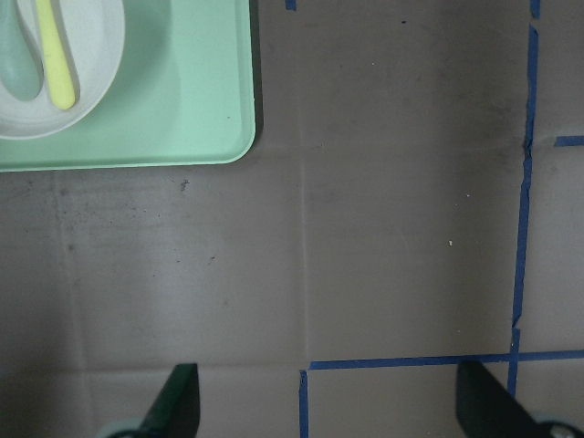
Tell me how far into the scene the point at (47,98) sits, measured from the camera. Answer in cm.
41.6 cm
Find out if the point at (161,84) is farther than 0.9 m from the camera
no
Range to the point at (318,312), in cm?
47.1 cm
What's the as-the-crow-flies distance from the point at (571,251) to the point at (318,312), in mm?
285 mm
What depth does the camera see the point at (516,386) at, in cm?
49.4 cm
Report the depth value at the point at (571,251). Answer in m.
0.461 m
